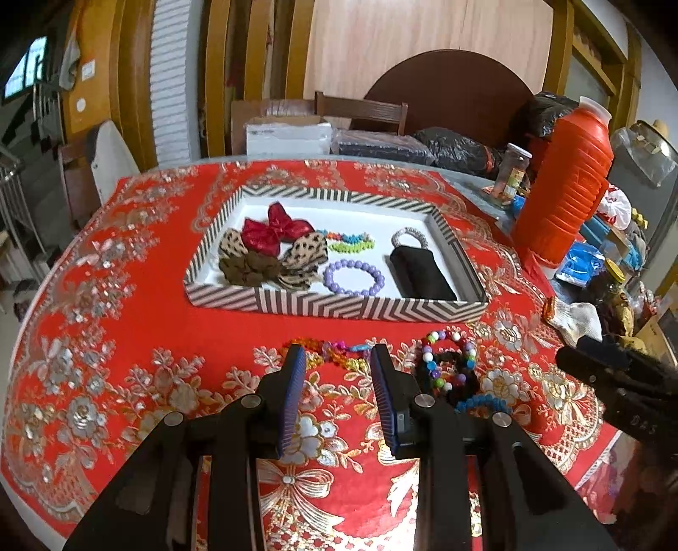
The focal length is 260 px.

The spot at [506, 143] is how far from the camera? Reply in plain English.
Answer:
About 110.2 centimetres.
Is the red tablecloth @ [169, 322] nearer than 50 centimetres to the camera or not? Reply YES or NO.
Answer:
YES
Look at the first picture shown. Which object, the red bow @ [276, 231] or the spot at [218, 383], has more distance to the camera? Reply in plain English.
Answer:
The red bow @ [276, 231] is farther.
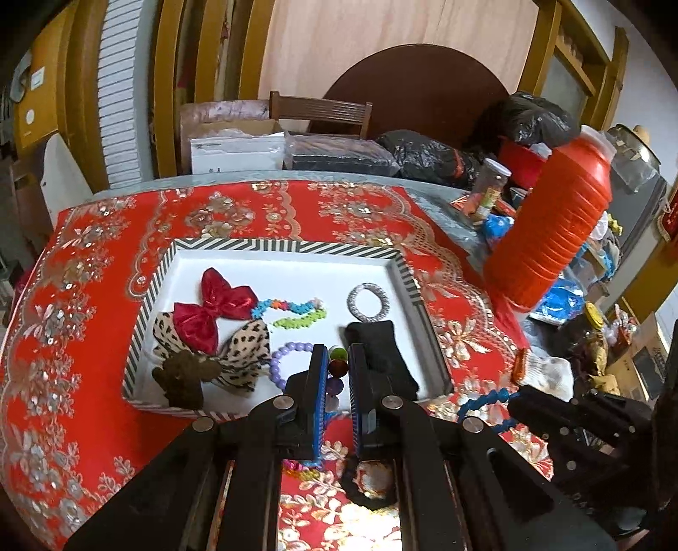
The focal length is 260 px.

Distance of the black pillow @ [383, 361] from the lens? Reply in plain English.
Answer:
It's roughly 25.0 centimetres from the lens.
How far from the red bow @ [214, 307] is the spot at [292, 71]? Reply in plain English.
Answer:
roughly 107.4 centimetres
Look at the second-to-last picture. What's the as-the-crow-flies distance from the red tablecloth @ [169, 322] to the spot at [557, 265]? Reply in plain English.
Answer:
I'd say 60.5 centimetres.
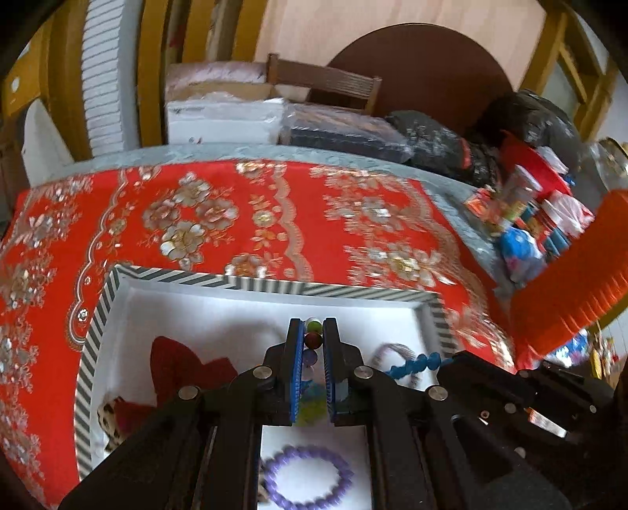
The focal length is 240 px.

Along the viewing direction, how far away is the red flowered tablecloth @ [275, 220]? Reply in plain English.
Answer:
That's 30.2 centimetres.
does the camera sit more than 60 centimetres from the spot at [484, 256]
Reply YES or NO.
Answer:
NO
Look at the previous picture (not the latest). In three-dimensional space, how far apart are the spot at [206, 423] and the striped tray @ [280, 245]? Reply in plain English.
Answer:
It comes to 29.9 centimetres.
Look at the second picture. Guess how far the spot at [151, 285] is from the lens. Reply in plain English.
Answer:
It's about 24.7 centimetres away.
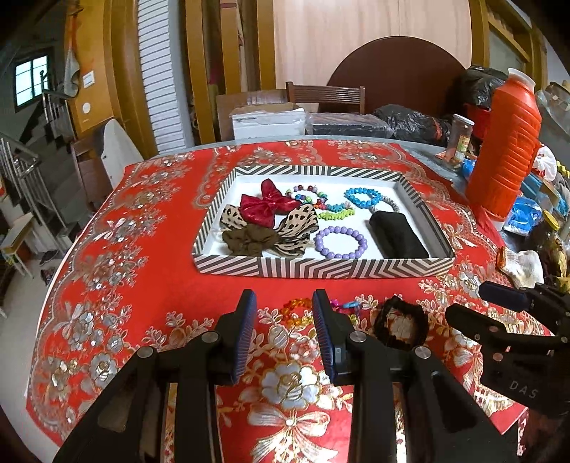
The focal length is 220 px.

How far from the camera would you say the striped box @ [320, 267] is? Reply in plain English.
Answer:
Its depth is about 23.2 centimetres.
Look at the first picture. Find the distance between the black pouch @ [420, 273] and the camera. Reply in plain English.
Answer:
Approximately 28.6 centimetres.
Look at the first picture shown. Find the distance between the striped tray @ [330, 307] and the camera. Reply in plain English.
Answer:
25.3 centimetres from the camera.
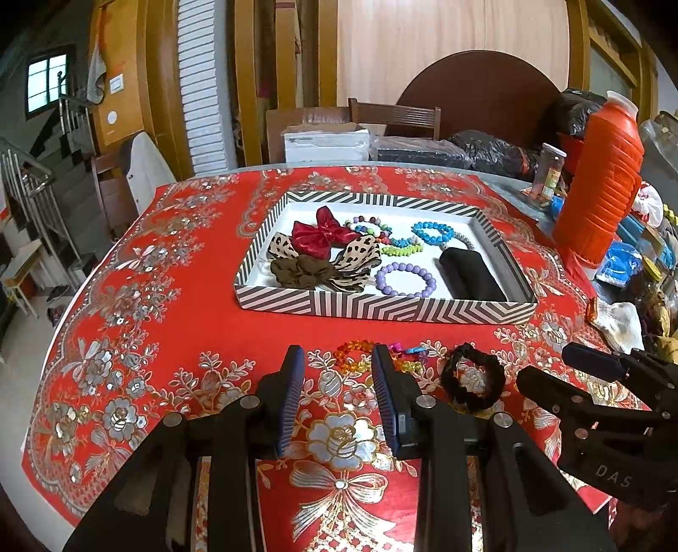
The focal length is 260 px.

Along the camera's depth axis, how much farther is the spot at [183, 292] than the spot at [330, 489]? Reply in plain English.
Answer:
That's about 14.4 centimetres.
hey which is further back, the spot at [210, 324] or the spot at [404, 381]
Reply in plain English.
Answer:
My answer is the spot at [210, 324].
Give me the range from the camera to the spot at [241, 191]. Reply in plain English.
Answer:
About 51.3 centimetres from the camera.
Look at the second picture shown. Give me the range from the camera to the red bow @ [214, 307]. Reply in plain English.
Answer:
The red bow @ [214, 307] sits about 25.9 centimetres away.
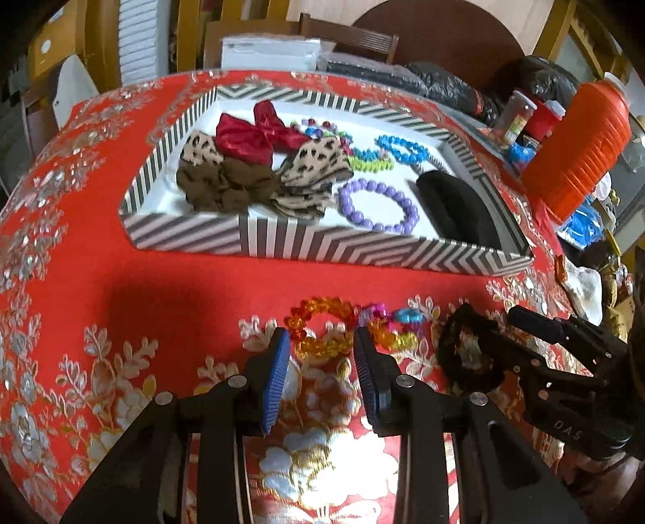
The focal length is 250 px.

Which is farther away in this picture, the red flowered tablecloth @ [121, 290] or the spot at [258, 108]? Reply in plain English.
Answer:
The spot at [258, 108] is the more distant one.
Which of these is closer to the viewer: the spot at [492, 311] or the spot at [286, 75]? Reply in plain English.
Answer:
The spot at [492, 311] is closest.
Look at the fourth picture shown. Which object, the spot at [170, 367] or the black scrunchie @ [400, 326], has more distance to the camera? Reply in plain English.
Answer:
The black scrunchie @ [400, 326] is more distant.
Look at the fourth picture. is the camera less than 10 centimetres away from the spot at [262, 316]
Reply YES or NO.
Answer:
NO
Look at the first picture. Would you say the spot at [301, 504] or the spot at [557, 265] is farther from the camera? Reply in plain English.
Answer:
The spot at [557, 265] is farther.
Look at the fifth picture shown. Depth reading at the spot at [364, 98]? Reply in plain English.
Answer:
Estimated at 100.1 centimetres.
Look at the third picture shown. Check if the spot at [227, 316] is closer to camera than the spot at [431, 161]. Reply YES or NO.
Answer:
YES
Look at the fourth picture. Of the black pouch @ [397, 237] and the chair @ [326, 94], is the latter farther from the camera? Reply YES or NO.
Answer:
YES
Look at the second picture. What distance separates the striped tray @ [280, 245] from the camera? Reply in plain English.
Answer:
Depth: 34.7 centimetres.
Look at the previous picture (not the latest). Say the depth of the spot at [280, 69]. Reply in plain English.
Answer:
Estimated at 78.8 centimetres.
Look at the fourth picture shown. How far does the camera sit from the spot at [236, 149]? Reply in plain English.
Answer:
Maybe 56.0 centimetres.
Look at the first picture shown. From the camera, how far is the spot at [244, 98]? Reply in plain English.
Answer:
About 83.9 centimetres from the camera.
